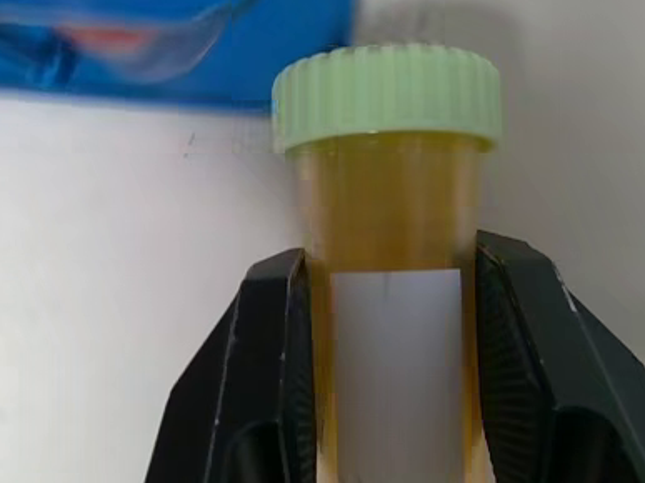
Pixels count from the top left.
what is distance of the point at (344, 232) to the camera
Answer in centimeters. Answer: 9 cm
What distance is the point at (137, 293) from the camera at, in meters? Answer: 0.12 m
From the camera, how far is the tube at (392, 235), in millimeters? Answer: 87 mm
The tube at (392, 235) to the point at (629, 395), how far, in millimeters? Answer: 34 mm
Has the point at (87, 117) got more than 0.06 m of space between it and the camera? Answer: yes
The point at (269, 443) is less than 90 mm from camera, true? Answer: yes
